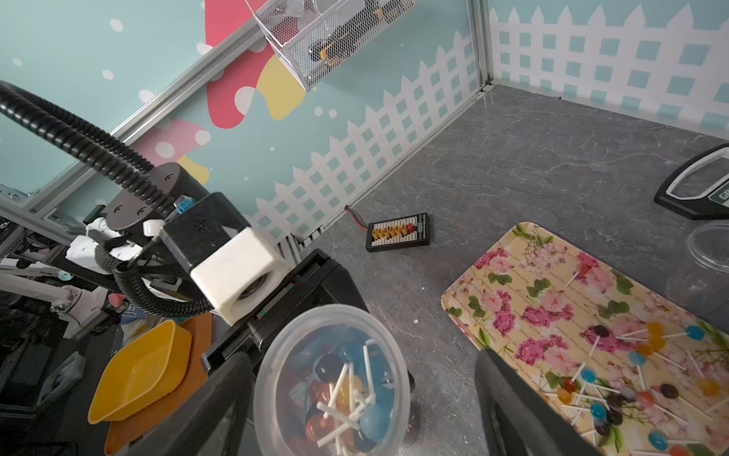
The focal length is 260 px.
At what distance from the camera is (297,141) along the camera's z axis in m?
0.644

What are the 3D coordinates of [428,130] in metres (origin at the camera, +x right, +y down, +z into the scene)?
(0.175, -0.253, 0.731)

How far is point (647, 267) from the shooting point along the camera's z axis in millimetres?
389

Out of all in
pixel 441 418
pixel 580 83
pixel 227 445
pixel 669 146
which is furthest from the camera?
pixel 580 83

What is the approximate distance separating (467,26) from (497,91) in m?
0.221

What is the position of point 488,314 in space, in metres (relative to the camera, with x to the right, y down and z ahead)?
(0.200, 0.129, 0.432)

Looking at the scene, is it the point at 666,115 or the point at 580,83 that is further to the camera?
the point at 580,83

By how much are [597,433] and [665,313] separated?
17.1cm

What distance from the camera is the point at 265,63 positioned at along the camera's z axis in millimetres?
544

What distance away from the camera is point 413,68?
631 millimetres

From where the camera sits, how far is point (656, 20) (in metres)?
0.465

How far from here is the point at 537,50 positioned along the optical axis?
2.141 feet

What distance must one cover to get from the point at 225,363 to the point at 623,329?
48.3 centimetres

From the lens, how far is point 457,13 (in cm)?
58.6

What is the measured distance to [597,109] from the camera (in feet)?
1.945

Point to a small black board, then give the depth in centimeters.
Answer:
(398,237), 61.2 centimeters

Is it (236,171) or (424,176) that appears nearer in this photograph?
(236,171)

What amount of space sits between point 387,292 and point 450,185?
11.58 inches
